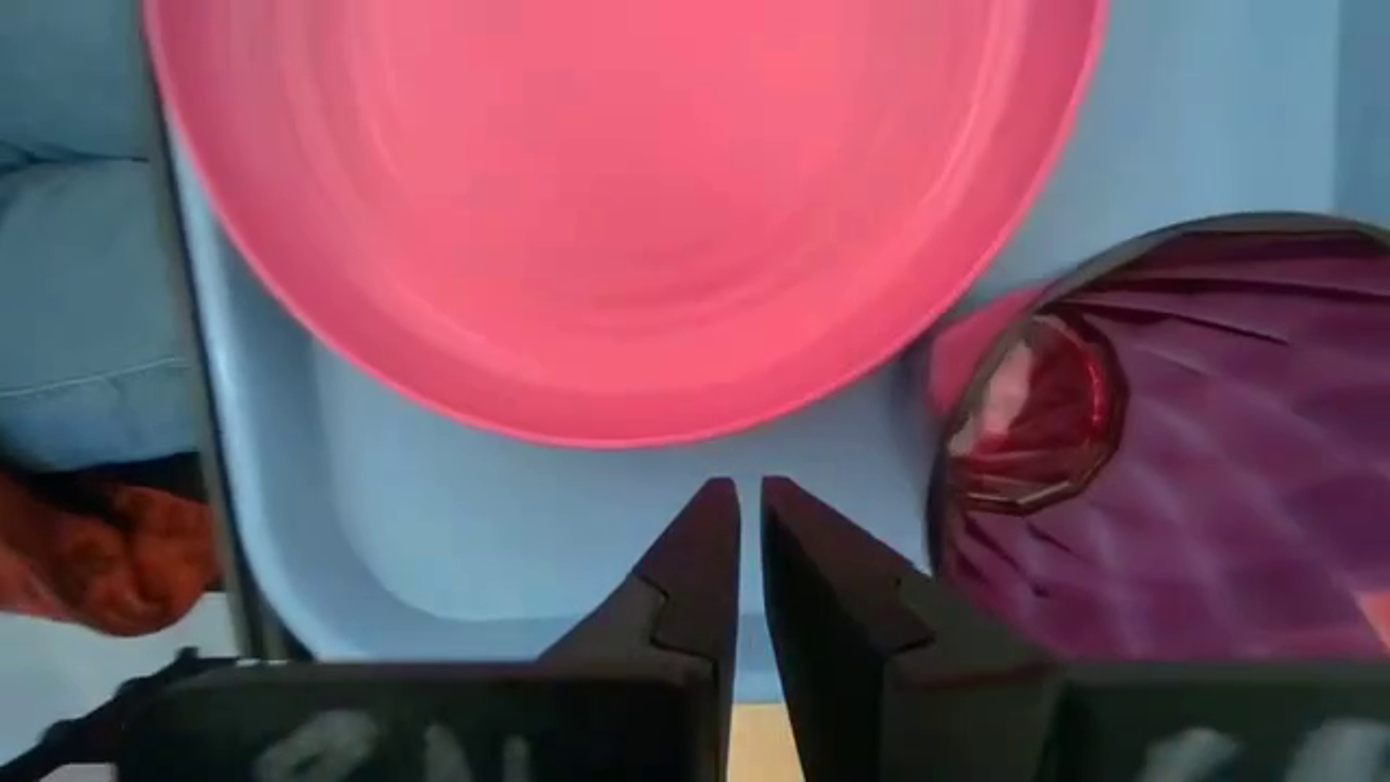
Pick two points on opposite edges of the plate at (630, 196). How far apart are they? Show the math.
True size ≈ 21.8 cm
Edge pixels: (222, 224), (1017, 224)
Size in pixels = 1017 − 222 = 795 px
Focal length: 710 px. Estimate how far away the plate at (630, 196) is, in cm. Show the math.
Distance from the camera = focal length × true size / size in pixels = 710 × 21.8 / 795 = 19.5 cm
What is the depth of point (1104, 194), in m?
0.20
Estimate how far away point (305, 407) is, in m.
0.23
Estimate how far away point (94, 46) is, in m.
0.35
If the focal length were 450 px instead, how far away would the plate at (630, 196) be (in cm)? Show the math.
Distance from the camera = focal length × true size / size in pixels = 450 × 21.8 / 795 = 12.3 cm
